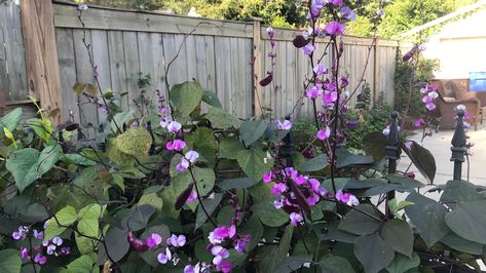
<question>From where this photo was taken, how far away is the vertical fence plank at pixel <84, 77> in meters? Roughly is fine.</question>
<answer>About 4.5 m.</answer>
